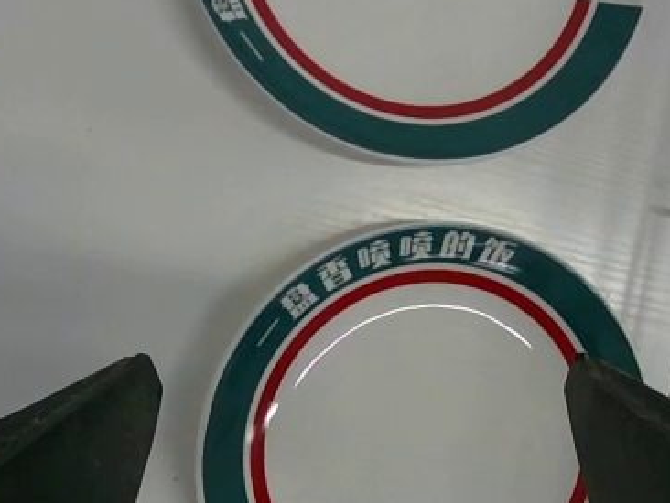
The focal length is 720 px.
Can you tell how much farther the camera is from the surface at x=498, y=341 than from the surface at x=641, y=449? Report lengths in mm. about 213 millimeters
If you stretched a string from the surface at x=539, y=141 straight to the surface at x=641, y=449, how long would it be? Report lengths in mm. about 237 millimeters
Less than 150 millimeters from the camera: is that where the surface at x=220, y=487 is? no
